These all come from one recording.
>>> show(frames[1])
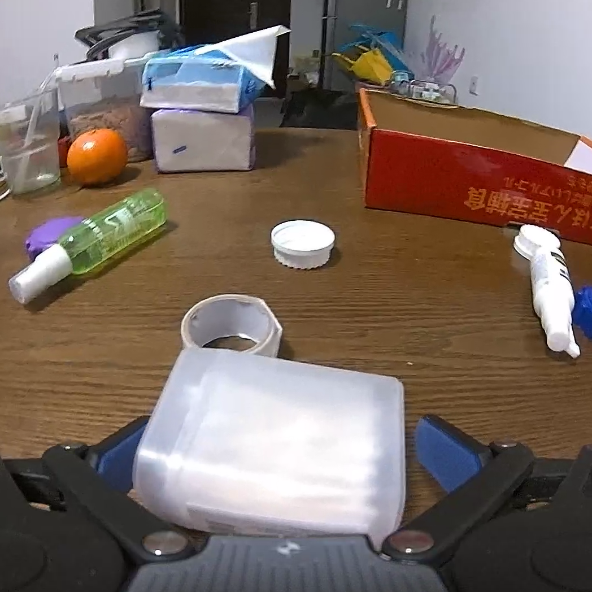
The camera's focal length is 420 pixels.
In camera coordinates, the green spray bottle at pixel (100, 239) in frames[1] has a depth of 26 cm.
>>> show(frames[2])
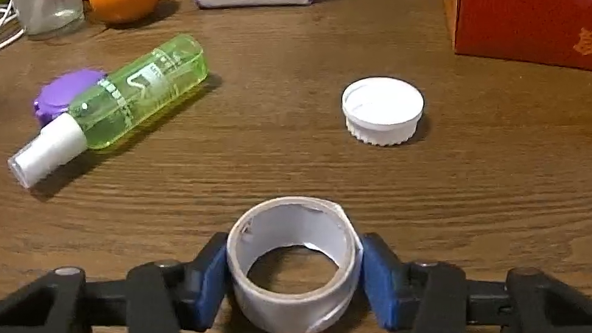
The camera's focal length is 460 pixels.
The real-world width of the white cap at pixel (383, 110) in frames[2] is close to 4 cm.
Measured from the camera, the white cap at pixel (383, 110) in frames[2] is 22 cm away.
